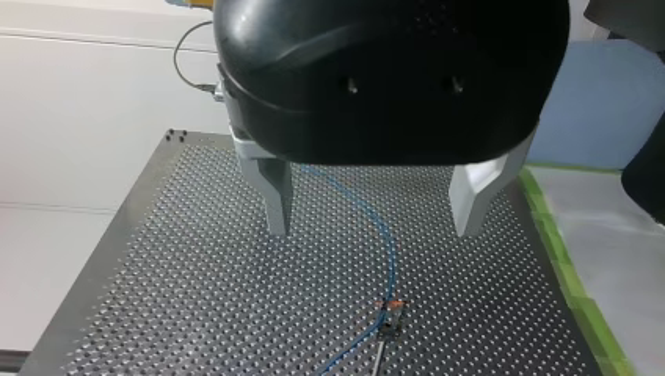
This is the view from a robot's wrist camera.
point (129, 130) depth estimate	162.9 centimetres
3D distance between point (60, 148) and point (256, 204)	112.5 centimetres
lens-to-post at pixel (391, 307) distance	54.5 centimetres
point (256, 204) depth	92.4 centimetres
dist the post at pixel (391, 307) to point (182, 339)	30.9 centimetres
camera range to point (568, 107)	130.3 centimetres
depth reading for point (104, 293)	71.6 centimetres
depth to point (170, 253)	79.8 centimetres
